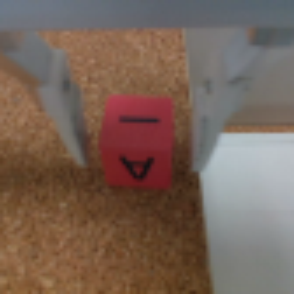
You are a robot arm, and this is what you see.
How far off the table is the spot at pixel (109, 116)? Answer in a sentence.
It's 36 mm up.
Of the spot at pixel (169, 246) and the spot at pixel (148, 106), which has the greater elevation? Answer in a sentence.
The spot at pixel (148, 106) is higher.
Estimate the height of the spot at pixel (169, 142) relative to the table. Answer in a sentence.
It's 34 mm up.
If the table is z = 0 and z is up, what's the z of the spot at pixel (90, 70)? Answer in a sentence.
It's 0 mm up.
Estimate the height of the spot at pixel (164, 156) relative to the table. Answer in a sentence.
Its height is 28 mm.
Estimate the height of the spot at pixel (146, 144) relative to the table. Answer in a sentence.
It's 35 mm up.
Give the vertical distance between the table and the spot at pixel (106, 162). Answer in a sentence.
Its height is 22 mm.
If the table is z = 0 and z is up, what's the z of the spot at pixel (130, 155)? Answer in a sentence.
It's 28 mm up.
